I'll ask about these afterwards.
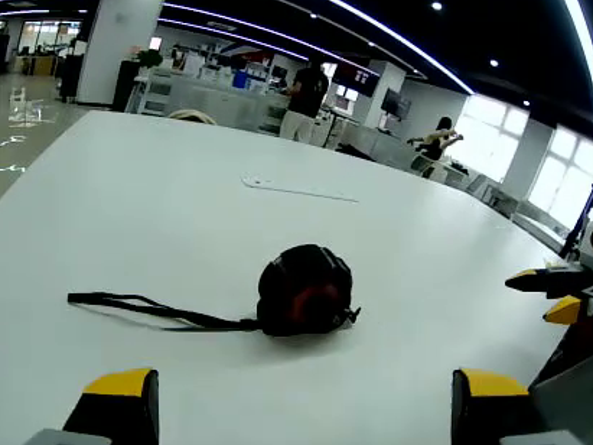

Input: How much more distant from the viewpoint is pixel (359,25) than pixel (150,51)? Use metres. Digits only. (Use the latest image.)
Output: 2.24
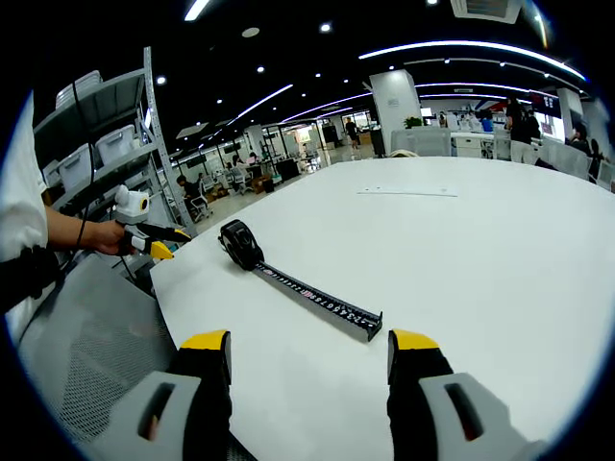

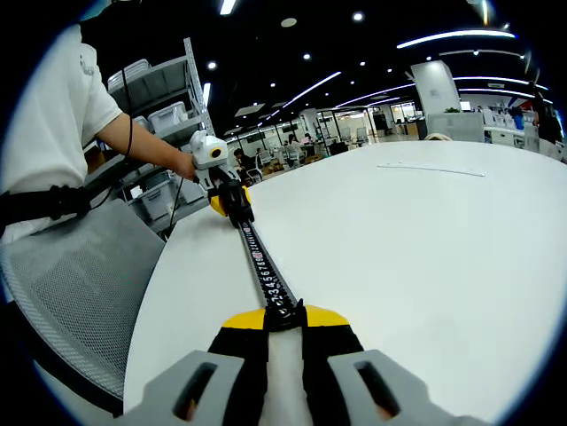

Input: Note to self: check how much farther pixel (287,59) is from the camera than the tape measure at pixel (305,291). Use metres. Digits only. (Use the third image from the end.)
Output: 6.00
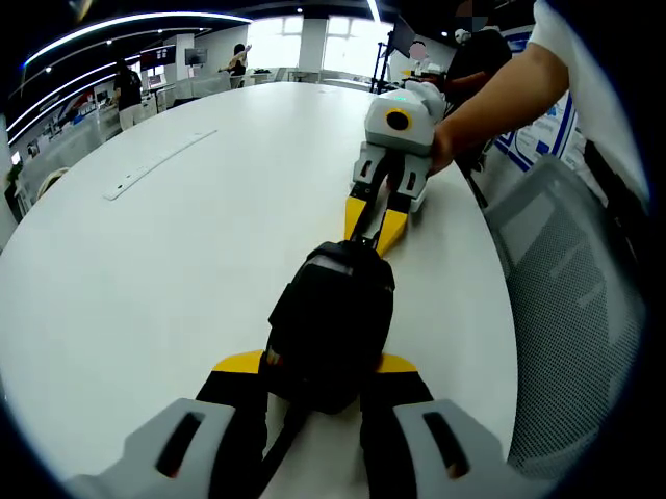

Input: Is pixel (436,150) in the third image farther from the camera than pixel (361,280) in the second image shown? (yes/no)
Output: Yes.
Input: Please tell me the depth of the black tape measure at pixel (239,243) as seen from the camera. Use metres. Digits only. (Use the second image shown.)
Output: 0.34
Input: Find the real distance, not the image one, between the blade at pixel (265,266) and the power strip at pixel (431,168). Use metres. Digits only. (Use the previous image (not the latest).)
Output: 0.40
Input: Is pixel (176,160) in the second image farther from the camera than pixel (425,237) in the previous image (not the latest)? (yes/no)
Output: Yes.
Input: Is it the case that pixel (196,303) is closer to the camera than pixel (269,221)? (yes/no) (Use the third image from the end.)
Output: Yes.
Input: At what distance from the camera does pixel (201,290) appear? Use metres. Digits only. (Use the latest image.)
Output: 0.16
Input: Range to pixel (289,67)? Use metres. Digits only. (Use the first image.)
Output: 6.30
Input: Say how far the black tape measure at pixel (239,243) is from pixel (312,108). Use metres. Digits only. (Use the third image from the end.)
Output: 6.07
